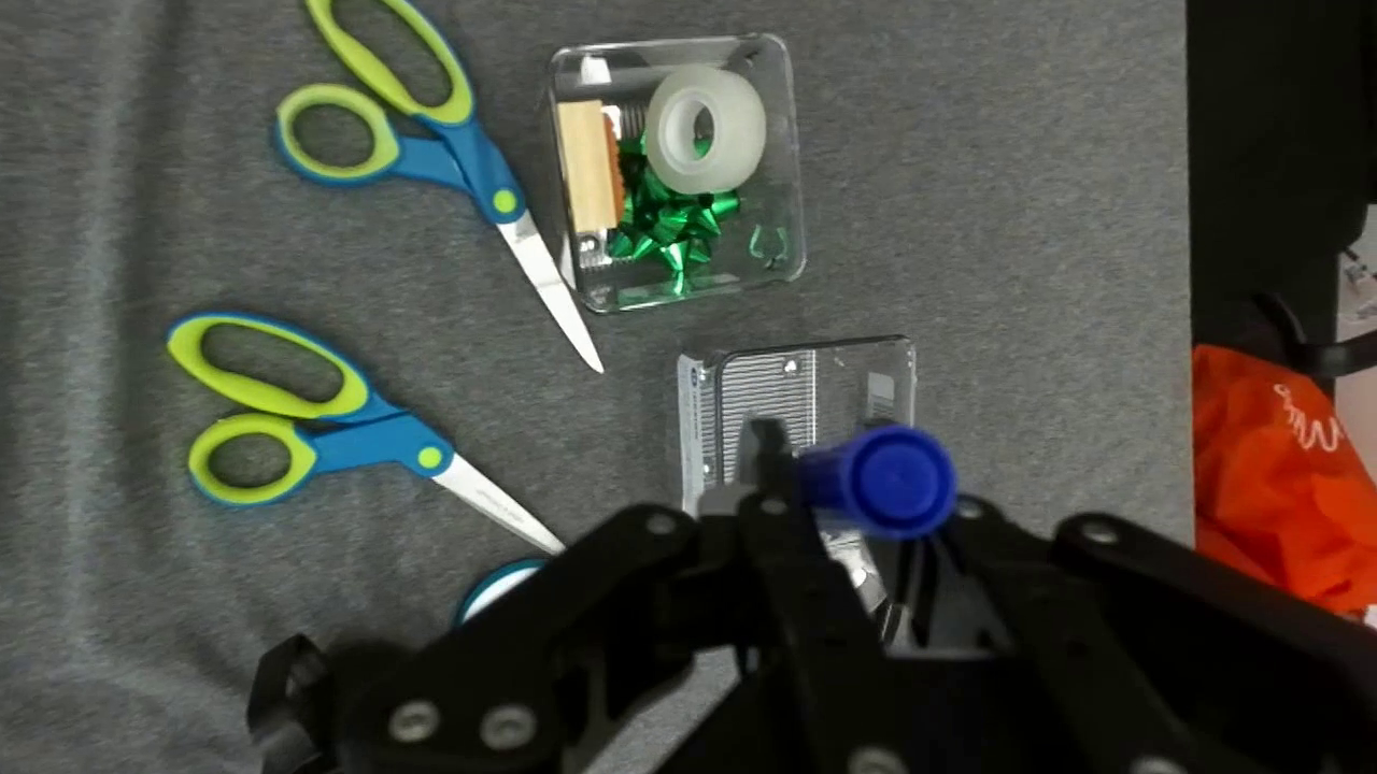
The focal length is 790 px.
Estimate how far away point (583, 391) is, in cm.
39.9
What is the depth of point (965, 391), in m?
0.484
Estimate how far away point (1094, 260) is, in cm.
50.1
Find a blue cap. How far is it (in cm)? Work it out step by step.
Pixel: (882, 479)
Edges: (862, 434), (896, 538)
Apparent span = sqrt((896 - 862)^2 + (538 - 434)^2) = 109 px
True span: about 1.8 cm
Depth = focal length * true span / apparent span = 790 * 1.8 / 109 = 13.0 cm
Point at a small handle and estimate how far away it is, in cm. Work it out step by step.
Pixel: (270, 426)
Edges: (237, 415), (266, 502)
Apparent span = sqrt((266 - 237)^2 + (502 - 415)^2) = 92 px
True span: about 4.0 cm
Depth = focal length * true span / apparent span = 790 * 4.0 / 92 = 34.3 cm
